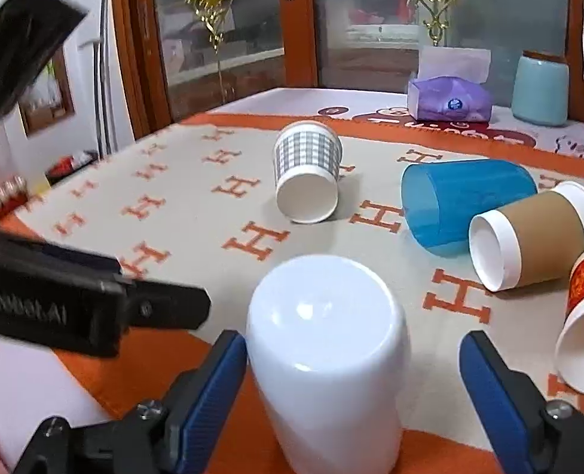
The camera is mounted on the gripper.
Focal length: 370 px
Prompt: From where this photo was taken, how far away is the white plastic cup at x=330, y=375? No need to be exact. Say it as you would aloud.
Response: Nine centimetres

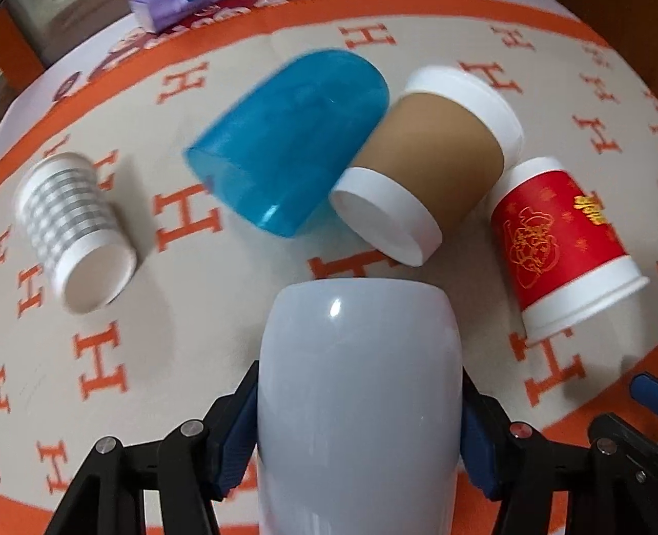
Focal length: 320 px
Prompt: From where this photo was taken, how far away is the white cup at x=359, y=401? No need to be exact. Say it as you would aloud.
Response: Seven centimetres

